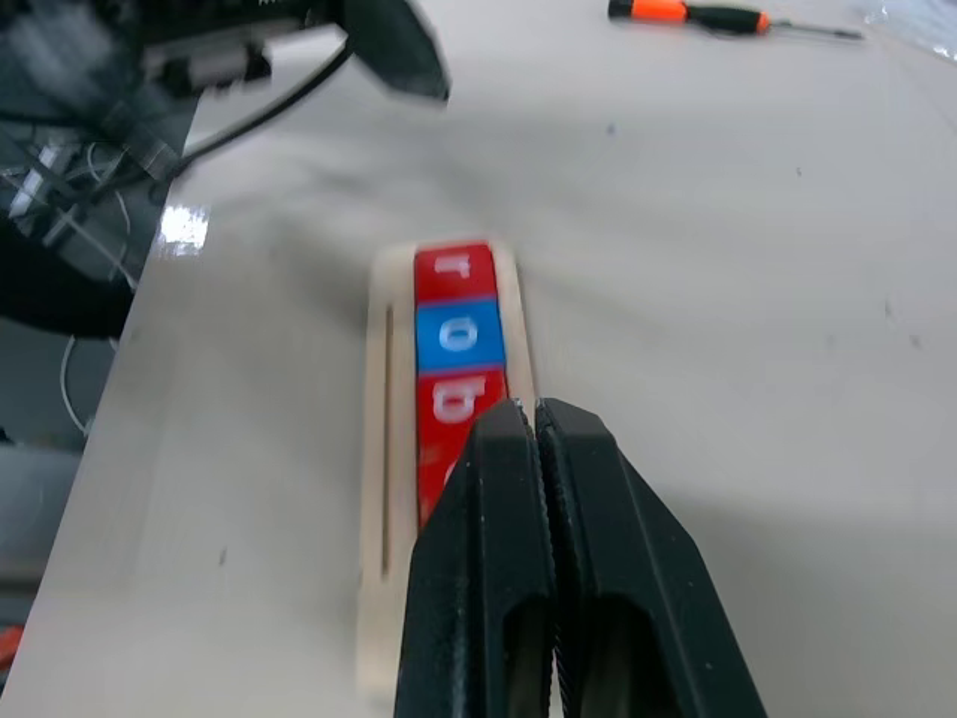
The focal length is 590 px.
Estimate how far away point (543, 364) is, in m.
0.222
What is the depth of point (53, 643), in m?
0.177
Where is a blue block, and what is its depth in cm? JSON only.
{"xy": [456, 332], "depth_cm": 21.9}
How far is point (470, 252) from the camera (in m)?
0.244
